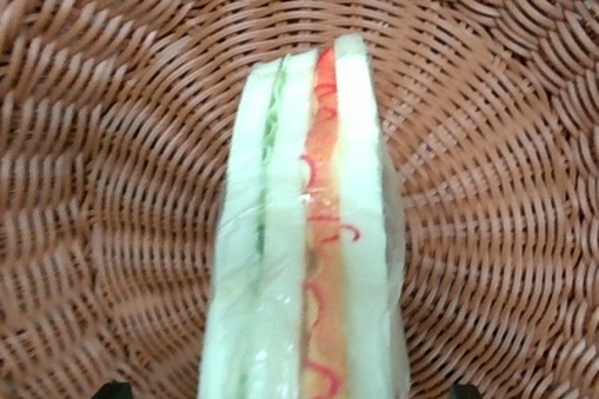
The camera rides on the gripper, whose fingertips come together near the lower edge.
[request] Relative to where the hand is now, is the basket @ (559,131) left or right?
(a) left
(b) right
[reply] (b) right
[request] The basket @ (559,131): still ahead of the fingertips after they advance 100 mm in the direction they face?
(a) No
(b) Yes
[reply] (a) No
